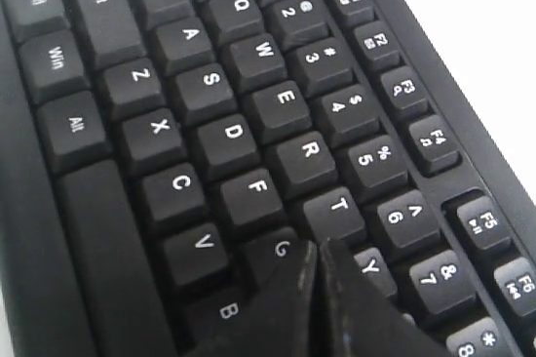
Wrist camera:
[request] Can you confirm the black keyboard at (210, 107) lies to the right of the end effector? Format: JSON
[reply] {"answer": false}
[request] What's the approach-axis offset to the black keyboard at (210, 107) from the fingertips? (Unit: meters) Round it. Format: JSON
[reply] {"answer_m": 0.04}
